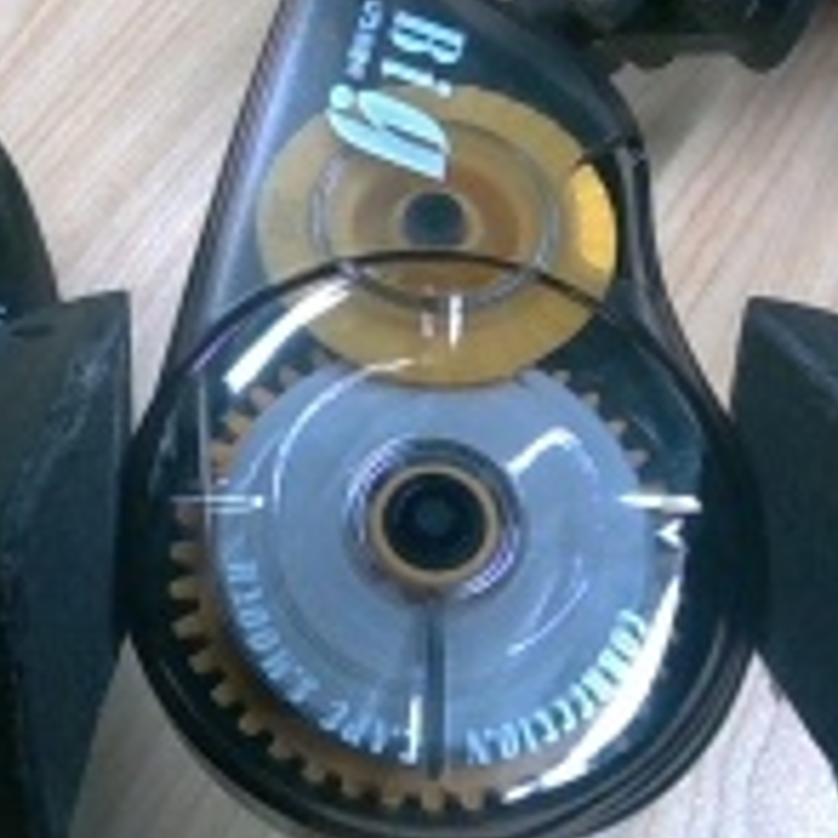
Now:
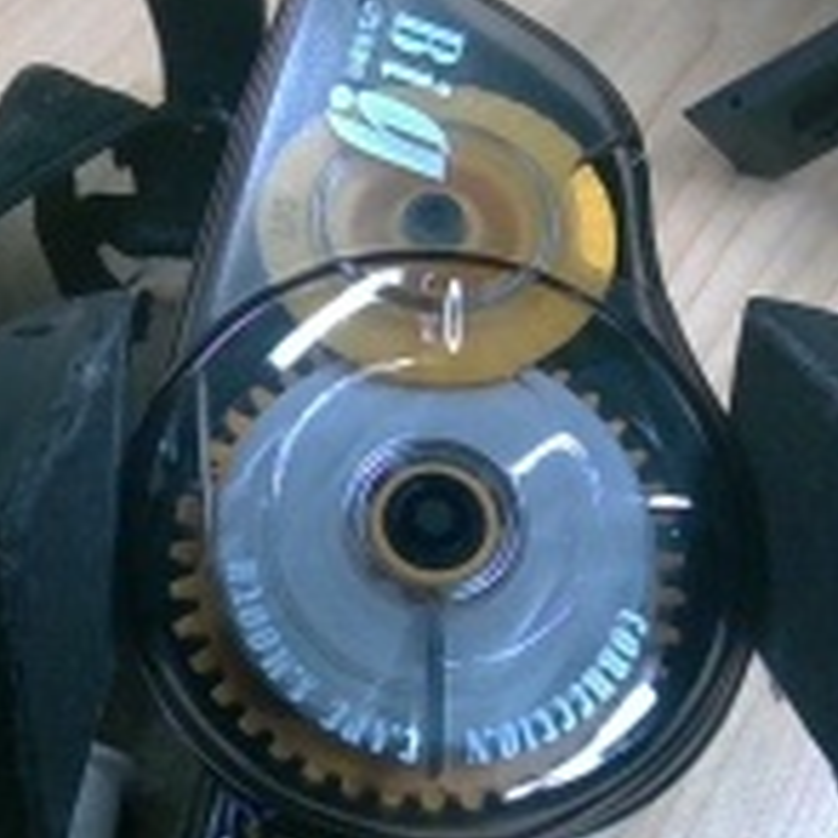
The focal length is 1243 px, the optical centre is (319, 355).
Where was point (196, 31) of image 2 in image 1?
out of view
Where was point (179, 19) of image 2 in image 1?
out of view
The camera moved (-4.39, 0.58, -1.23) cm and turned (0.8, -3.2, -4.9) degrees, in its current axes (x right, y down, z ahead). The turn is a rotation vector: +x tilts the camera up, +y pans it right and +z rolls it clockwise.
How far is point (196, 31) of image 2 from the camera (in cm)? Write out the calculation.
In image 1: out of view, so can't triangulate
Depth ≈ 19.0 cm
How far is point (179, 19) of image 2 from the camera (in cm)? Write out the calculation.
In image 1: out of view, so can't triangulate
Depth ≈ 18.9 cm
